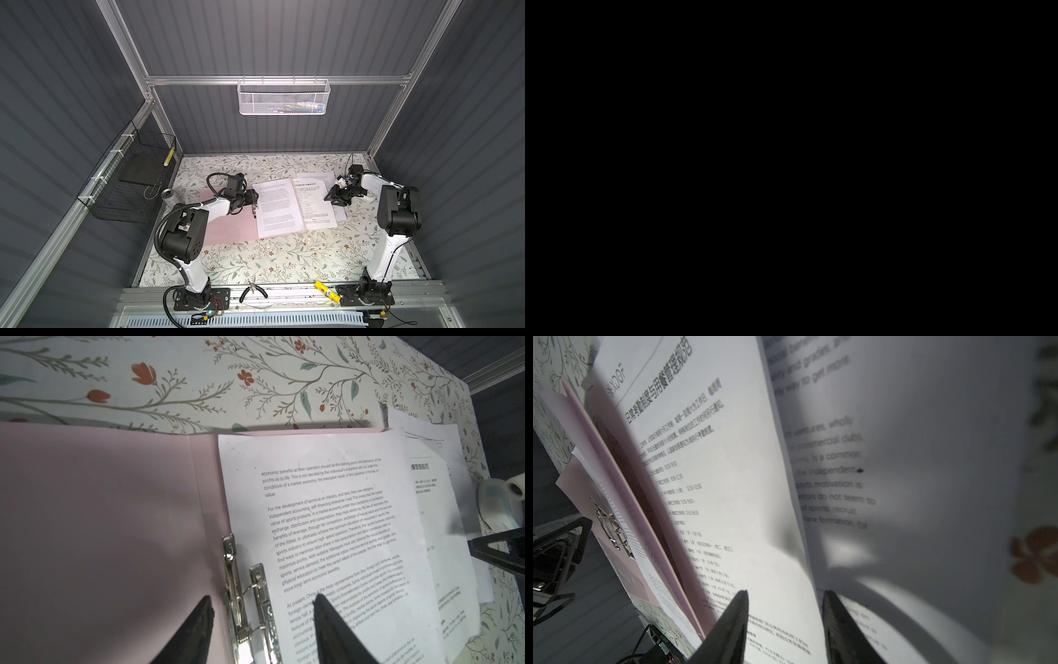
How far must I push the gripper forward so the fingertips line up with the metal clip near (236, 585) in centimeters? 3.0 cm
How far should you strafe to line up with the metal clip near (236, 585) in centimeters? 1.8 cm left
